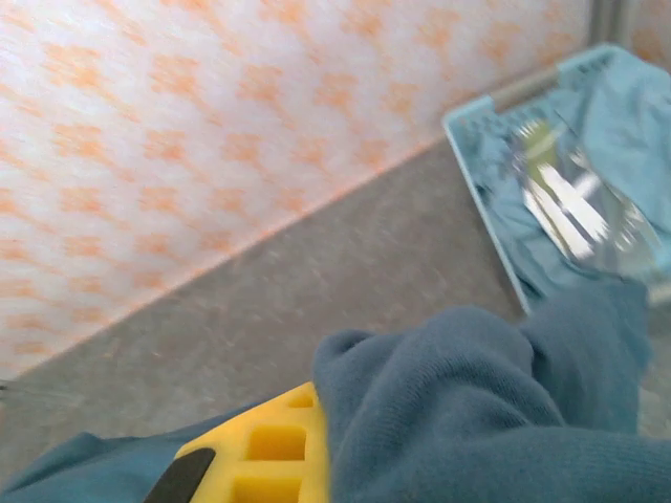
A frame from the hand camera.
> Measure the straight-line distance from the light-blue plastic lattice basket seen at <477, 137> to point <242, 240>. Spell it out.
sixteen inches
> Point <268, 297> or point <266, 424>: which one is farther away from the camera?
point <268, 297>
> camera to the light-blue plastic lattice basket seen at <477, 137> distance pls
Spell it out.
twenty-one inches
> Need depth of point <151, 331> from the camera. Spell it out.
twenty-seven inches
